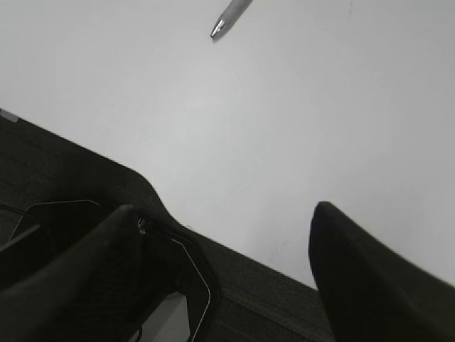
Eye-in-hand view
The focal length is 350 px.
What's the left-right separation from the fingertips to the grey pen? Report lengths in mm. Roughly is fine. 7 millimetres to the right
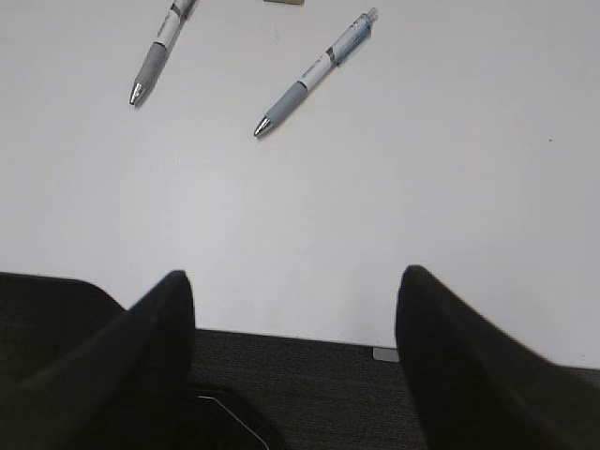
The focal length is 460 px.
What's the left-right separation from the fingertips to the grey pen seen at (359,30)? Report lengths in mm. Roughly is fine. 55 millimetres to the right
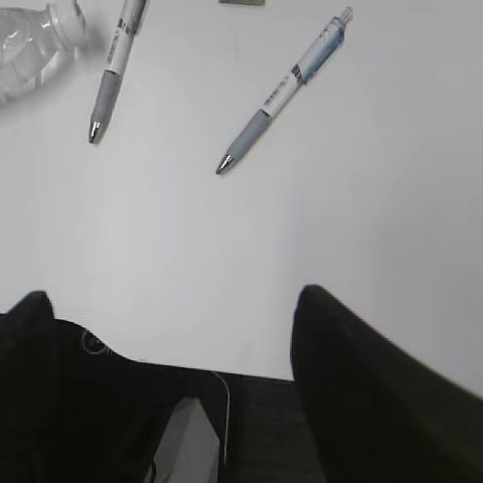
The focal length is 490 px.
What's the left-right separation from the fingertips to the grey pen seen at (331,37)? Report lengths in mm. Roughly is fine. 113 millimetres to the right
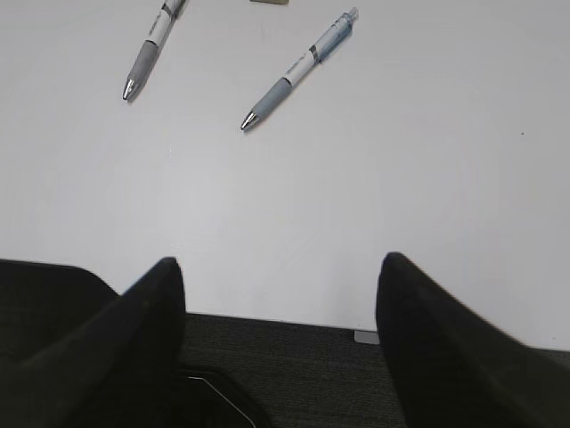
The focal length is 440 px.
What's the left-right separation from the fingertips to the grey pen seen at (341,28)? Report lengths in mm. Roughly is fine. 55 millimetres to the right
